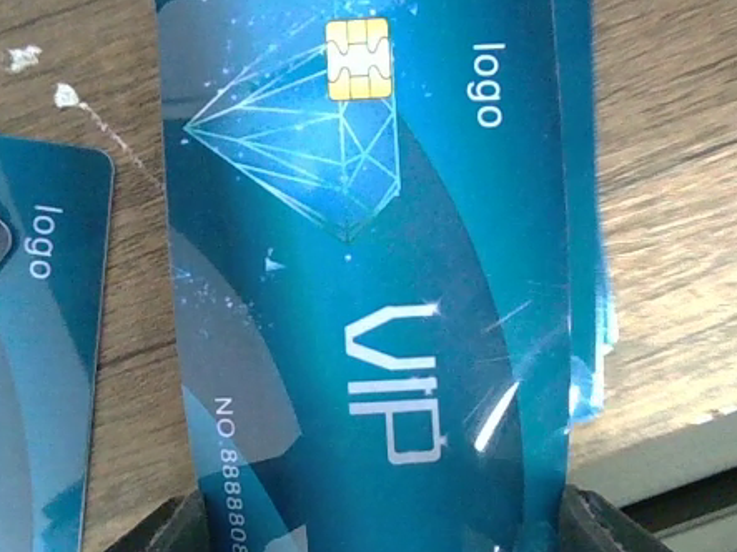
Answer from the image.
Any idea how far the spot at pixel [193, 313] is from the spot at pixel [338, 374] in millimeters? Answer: 22 millimetres
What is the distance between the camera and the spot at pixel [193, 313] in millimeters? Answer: 89 millimetres
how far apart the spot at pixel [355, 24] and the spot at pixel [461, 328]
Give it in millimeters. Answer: 42 millimetres
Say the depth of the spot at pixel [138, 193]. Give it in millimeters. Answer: 101 millimetres
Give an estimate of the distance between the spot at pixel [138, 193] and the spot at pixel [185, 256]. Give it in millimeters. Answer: 19 millimetres
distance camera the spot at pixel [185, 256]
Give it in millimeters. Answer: 89 millimetres
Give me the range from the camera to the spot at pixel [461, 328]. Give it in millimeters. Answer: 85 millimetres
